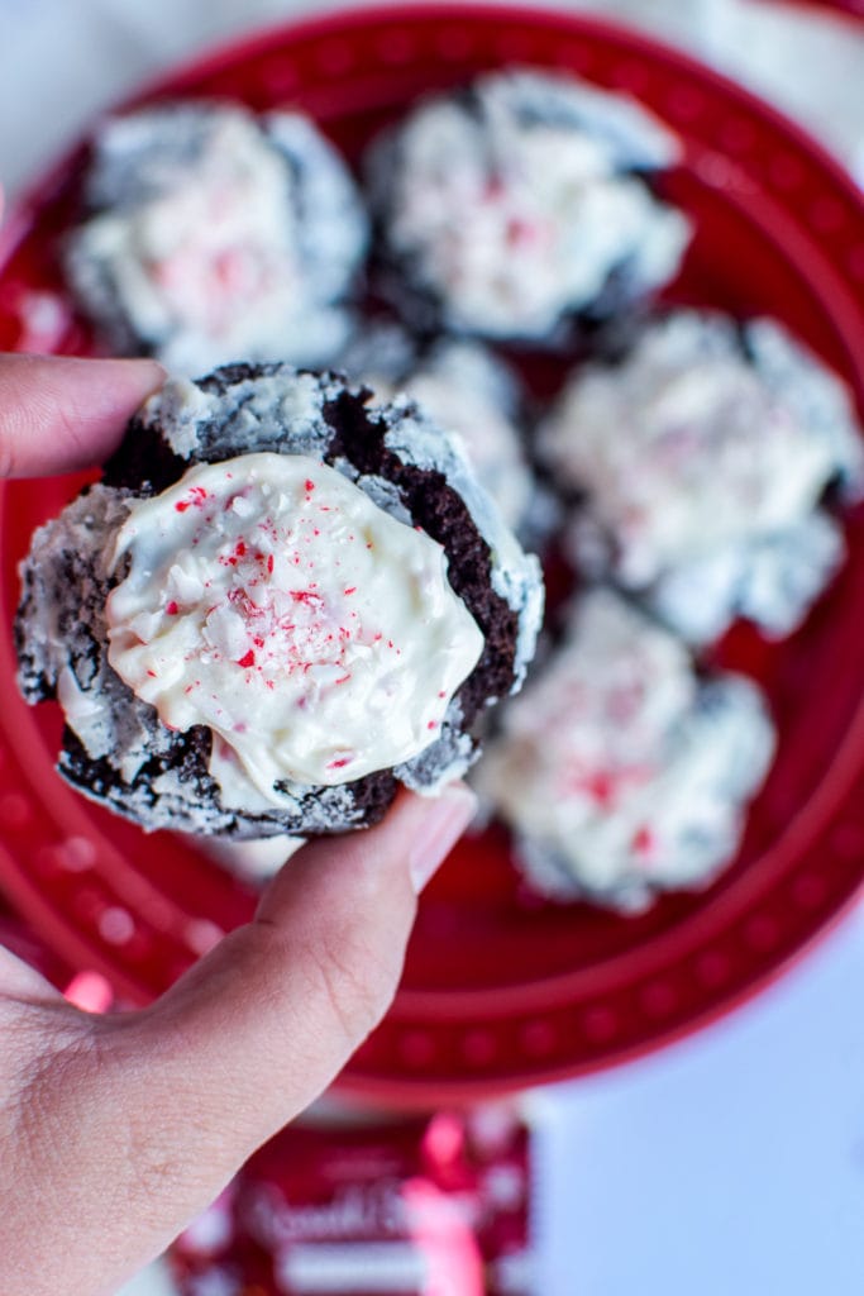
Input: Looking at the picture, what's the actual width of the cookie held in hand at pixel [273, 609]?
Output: approx. 64 mm
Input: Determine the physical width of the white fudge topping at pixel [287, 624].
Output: approx. 46 mm
